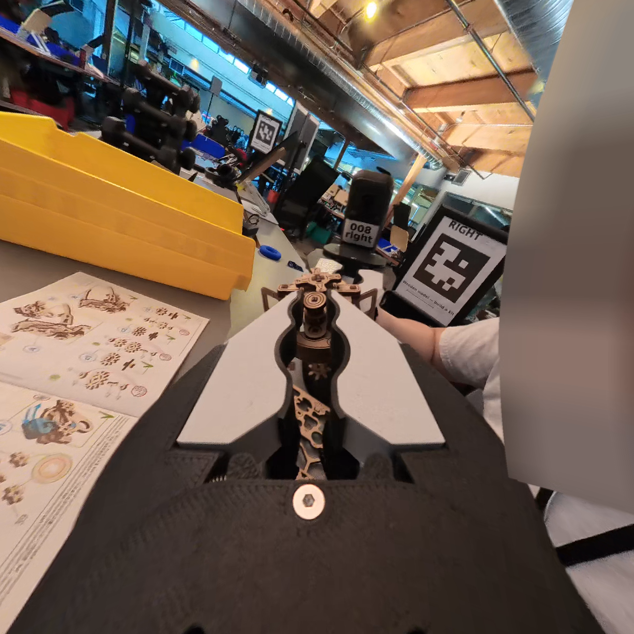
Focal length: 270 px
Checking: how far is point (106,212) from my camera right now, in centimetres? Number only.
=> 27.9
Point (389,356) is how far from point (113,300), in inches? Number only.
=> 11.9
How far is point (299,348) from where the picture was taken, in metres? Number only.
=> 0.140
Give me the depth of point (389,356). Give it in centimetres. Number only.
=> 9.0
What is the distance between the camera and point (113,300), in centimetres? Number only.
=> 27.6
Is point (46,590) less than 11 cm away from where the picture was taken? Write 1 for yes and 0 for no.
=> 1
